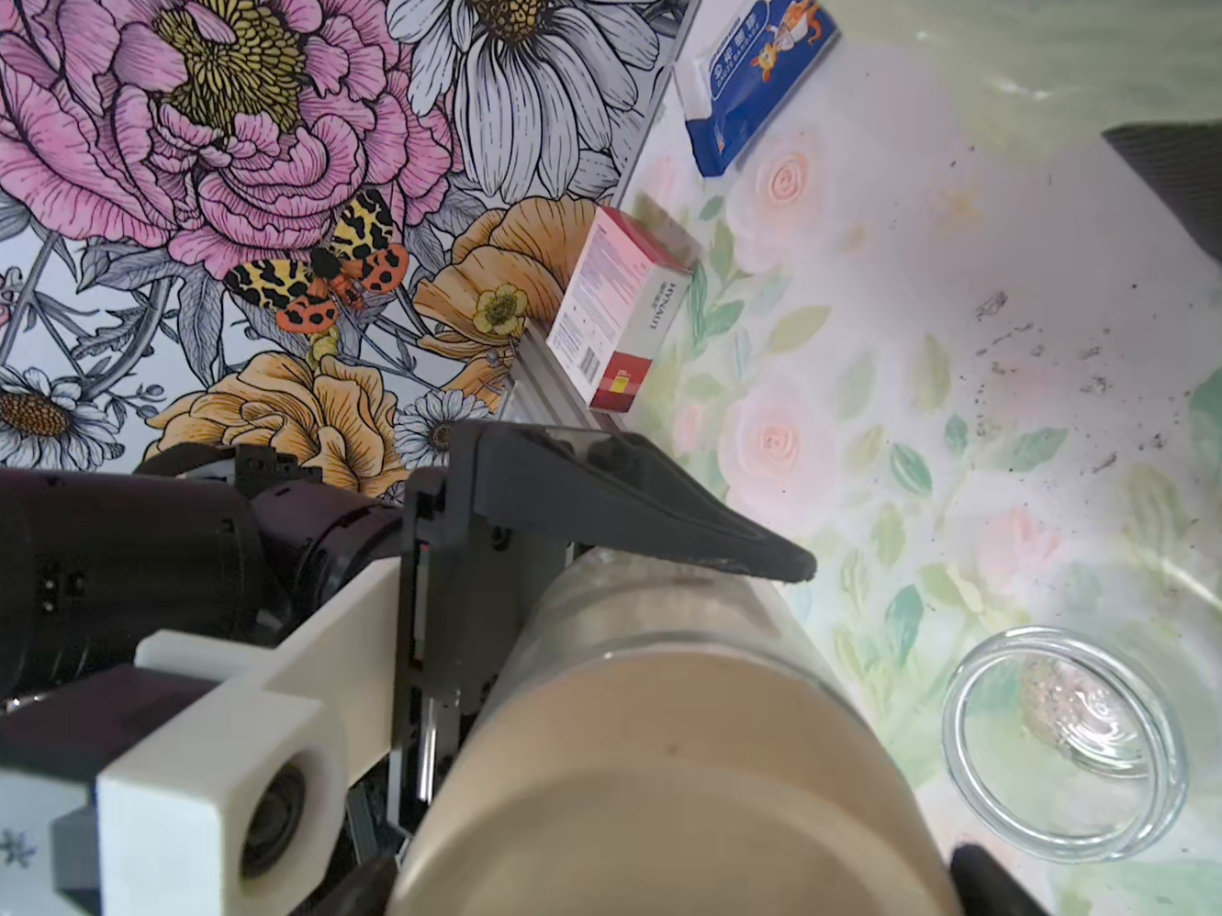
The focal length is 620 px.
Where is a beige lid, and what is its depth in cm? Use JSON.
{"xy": [673, 874], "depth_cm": 7.3}
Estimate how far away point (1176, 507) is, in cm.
28.4
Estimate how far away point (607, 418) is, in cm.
60.1
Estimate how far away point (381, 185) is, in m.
0.531
